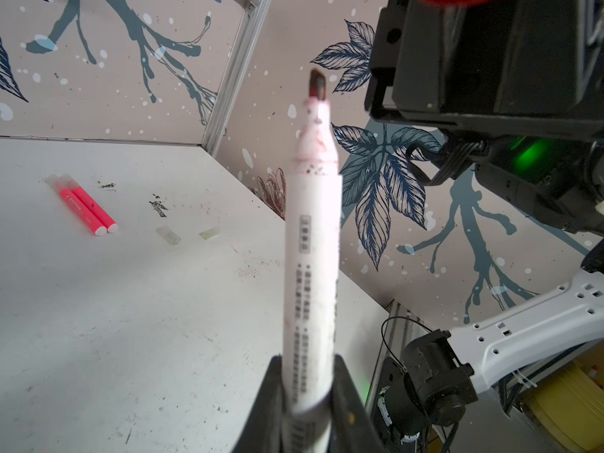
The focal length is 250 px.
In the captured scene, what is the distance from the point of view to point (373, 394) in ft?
1.375

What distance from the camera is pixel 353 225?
0.689m

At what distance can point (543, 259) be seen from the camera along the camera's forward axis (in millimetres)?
520

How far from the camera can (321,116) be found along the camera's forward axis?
63mm

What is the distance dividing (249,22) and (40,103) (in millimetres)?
502

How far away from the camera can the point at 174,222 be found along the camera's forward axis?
48.7cm

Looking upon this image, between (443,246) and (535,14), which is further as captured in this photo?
(443,246)

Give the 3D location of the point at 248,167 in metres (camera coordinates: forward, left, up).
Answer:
(0.812, 0.172, 0.177)

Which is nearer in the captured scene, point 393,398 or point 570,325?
point 570,325

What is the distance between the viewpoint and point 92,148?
0.525m

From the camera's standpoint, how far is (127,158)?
55.9 cm

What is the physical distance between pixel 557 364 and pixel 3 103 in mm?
1147

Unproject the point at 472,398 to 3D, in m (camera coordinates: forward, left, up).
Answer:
(0.309, -0.206, -0.194)

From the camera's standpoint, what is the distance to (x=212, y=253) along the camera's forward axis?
1.558 ft

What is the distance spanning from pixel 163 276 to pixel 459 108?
0.414 m

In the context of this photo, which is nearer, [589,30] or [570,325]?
[589,30]

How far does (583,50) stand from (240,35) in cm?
81.5

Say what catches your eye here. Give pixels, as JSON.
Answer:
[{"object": "white-bodied pen", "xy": [312, 255]}]
